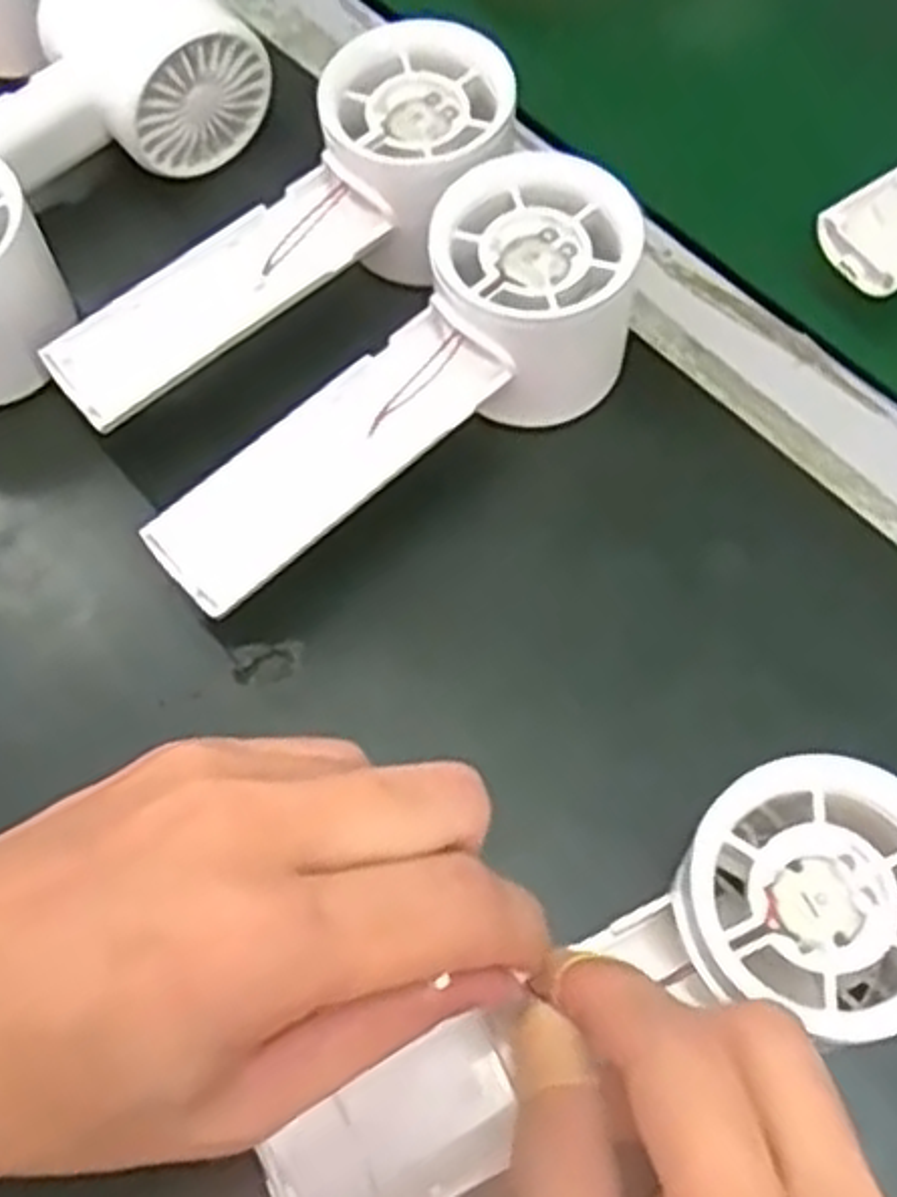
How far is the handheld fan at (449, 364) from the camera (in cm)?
34.1
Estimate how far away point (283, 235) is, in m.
0.33
